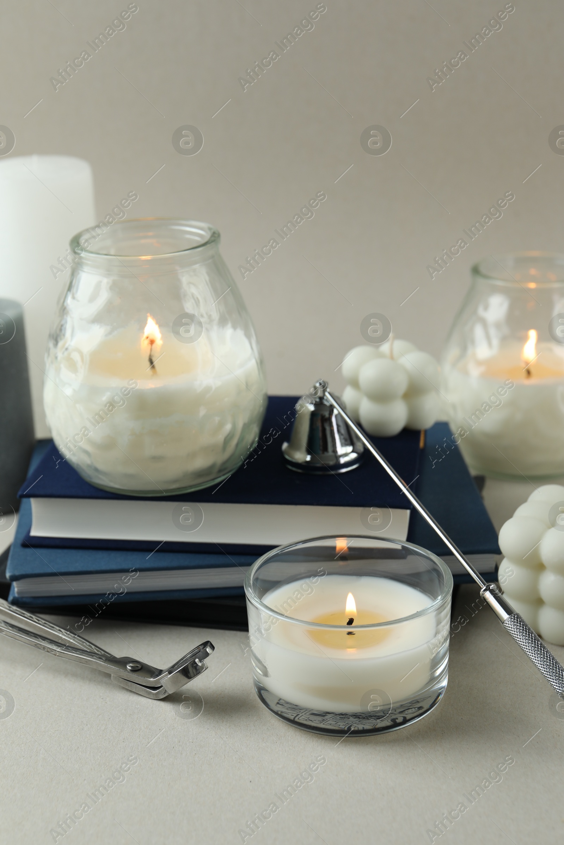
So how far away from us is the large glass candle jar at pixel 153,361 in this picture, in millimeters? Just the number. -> 561
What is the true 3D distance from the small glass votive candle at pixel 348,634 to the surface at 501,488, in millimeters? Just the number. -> 231
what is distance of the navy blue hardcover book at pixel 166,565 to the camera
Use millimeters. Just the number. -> 558
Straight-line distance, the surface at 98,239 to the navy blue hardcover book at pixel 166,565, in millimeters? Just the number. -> 152
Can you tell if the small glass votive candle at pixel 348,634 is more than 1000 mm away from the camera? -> no
